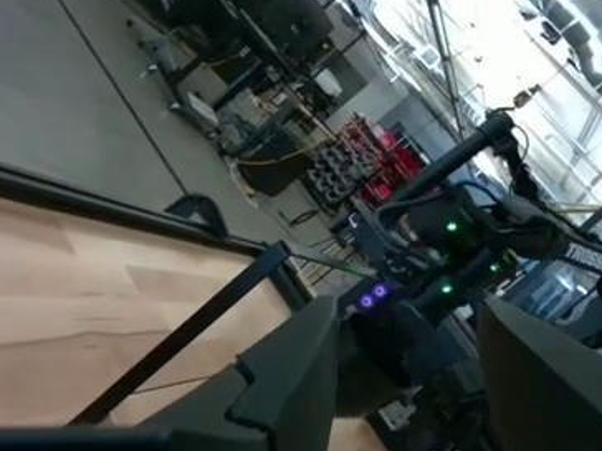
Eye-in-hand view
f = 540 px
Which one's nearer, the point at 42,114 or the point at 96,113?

The point at 42,114.

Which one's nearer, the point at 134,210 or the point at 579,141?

The point at 134,210.

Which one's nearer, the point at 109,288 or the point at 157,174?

The point at 109,288.

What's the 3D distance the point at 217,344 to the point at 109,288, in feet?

Roughly 0.4 ft in a straight line.

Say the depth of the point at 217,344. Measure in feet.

I'd say 1.9 ft.

